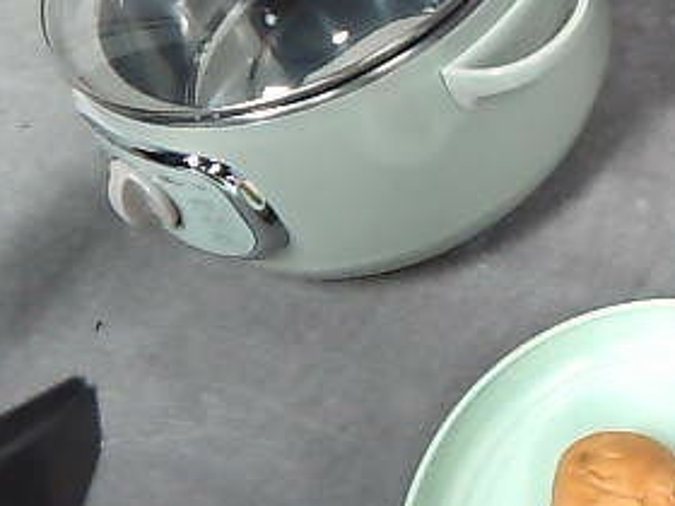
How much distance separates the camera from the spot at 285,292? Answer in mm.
547 mm

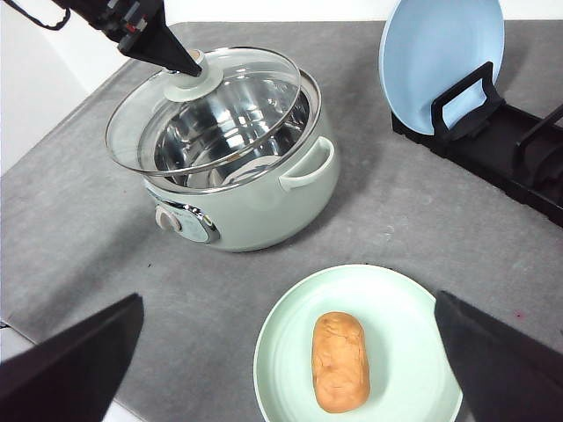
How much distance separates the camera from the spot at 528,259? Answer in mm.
422 mm

